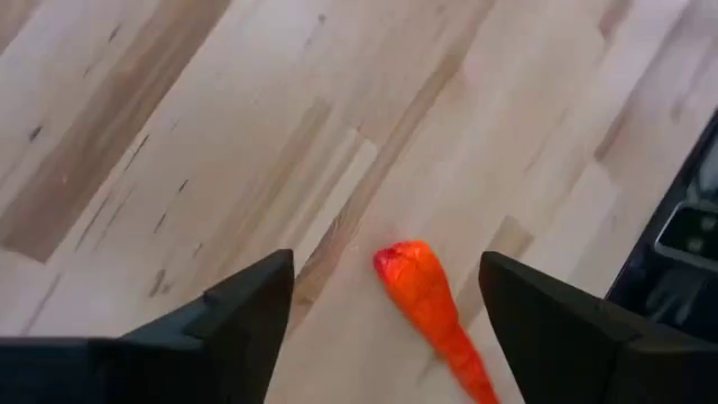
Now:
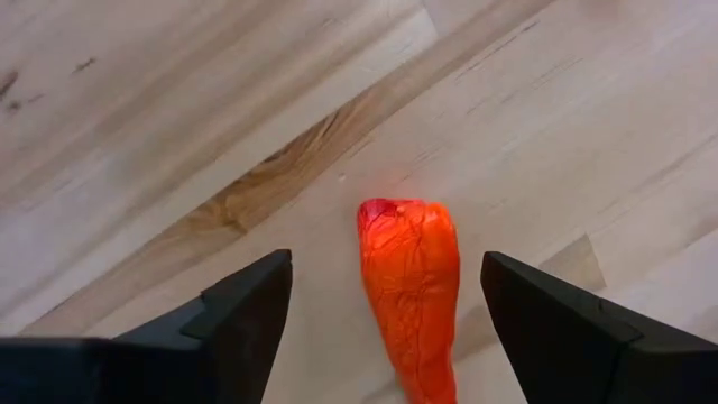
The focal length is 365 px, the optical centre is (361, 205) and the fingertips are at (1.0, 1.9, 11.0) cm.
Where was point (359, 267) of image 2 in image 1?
[388, 297]
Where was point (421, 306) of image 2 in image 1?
[431, 301]
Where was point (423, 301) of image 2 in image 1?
[431, 297]
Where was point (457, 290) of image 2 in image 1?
[447, 284]
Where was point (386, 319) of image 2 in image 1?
[417, 317]
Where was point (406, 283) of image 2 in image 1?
[418, 291]
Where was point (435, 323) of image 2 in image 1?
[445, 307]
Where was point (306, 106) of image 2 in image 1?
[323, 215]
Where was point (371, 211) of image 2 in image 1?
[382, 259]
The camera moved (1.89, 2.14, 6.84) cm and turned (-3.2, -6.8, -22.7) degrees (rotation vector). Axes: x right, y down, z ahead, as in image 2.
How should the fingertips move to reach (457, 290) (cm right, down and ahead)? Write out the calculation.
In image 1: (447, 284)
Lens distortion: small
Without the rotation = (447, 284) rotated by (3.2, 6.8, 22.7) degrees = (457, 301)
Disparity in y = 301 - 290 = 11 px
Pixels from centre = 301 - 205 = 96 px
Depth = (focal length * move down - pixels from centre * move ahead) / disparity = (365 * 2.14 - 96 * 6.84) / 11 = (781.1 - 656.64) / 11 = 124.46 / 11 = 11.3 cm
Right of the camera = (x - centre x) * depth / focal length = (457 - 361) * 11.3 / 365 = 3.0 cm
Down from the camera = (y - centre y) * depth / focal length = (290 - 205) * 11.3 / 365 = 2.6 cm
From the fingertips = (right, down, depth) - fingertips = (3.0, 2.6, 11.3) - (1.0, 1.9, 11.0) = (2.0, 0.7, 0.3) cm
Between the fingers? yes
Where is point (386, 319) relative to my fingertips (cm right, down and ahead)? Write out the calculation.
In image 1: (417, 317)
Lens distortion: small
Without the rotation = (417, 317) rotated by (3.2, 6.8, 22.7) degrees = (416, 319)
Disparity in x = 416 - 386 = 30 px
Pixels from centre = 416 - 361 = 55 px
Depth = (focal length * move right - pixels from centre * move ahead) / disparity = (365 * 1.89 - 55 * 6.84) / 30 = (689.85 - 376.2) / 30 = 313.65 / 30 = 10.5 cm
Right of the camera = (x - centre x) * depth / focal length = (386 - 361) * 10.5 / 365 = 0.7 cm
Down from the camera = (y - centre y) * depth / focal length = (319 - 205) * 10.5 / 365 = 3.3 cm
From the fingertips = (right, down, depth) - fingertips = (0.7, 3.3, 10.5) - (1.0, 1.9, 11.0) = (-0.3, 1.4, -0.5) cm
Between the fingers? maybe
